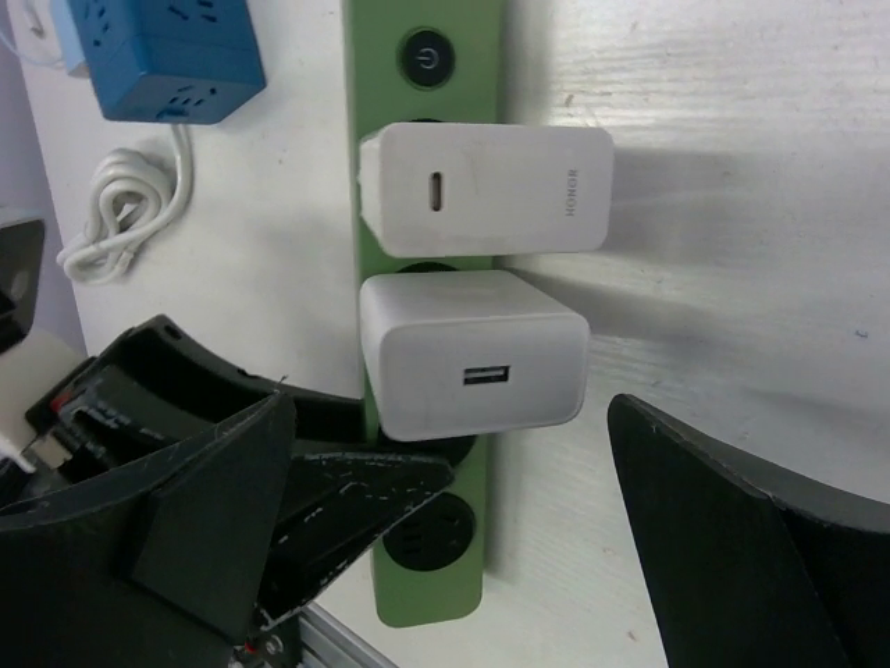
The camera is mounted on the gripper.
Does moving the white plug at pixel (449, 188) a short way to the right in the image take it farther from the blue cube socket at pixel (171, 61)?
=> yes
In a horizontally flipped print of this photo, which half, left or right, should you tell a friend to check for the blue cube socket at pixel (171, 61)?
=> right
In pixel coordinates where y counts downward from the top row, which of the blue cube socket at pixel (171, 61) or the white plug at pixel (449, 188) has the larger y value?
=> the white plug
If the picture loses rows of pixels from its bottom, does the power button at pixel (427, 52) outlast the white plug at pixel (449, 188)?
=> yes
